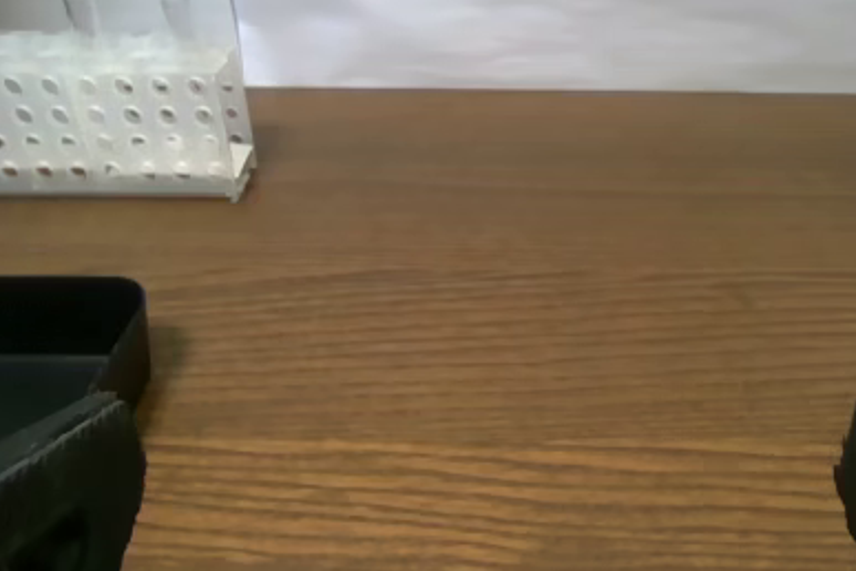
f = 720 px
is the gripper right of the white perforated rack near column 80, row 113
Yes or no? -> yes
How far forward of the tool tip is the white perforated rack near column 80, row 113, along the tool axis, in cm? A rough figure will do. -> It's 32 centimeters.
